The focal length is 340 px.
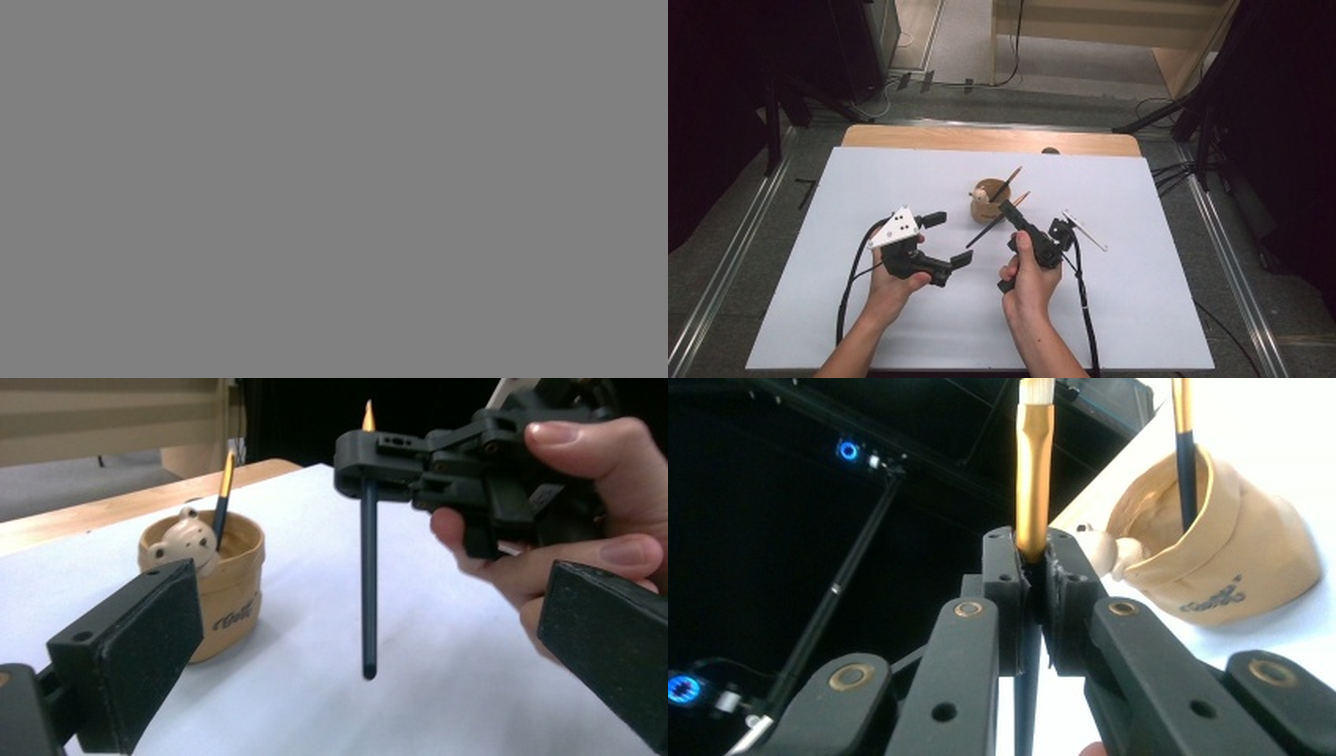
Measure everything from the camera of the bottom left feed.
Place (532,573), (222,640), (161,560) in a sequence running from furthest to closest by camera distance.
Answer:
(222,640) → (161,560) → (532,573)

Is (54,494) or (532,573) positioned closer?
(532,573)

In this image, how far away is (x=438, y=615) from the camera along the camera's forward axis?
31.9 cm

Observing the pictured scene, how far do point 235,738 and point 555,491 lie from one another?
0.21 m

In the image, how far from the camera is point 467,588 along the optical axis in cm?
36.4

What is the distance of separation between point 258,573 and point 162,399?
1605mm

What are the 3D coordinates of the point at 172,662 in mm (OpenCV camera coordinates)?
(-37, 22, 78)

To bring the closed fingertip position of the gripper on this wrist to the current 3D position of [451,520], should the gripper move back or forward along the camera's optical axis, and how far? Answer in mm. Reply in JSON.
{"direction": "forward", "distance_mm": 58}

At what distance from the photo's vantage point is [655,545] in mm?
125

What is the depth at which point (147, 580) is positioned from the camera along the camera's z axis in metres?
0.08

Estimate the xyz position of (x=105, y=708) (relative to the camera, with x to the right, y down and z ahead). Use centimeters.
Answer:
(-3.9, 2.4, 5.8)

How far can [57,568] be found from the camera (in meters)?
0.28

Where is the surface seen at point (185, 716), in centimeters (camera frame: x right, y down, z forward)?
(-8.8, 8.8, 20.0)

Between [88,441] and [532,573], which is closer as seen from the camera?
[532,573]

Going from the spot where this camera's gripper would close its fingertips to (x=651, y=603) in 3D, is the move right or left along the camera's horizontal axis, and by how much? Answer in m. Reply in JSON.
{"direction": "right", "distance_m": 0.054}

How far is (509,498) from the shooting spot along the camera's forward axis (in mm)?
146

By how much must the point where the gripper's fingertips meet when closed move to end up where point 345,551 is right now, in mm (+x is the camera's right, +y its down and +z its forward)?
(3, -19, 272)

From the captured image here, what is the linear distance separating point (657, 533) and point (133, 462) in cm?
257.6

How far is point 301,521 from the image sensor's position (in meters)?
0.43

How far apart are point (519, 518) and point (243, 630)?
0.611 ft

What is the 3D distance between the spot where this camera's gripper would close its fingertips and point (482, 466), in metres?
0.08

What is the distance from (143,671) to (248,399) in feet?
4.87

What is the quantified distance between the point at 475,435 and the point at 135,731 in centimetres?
15.3

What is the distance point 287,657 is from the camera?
24.8 centimetres

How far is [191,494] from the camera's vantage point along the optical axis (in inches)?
18.85

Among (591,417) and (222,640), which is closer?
(591,417)

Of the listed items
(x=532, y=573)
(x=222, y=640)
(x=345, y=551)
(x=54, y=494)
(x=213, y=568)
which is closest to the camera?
(x=532, y=573)
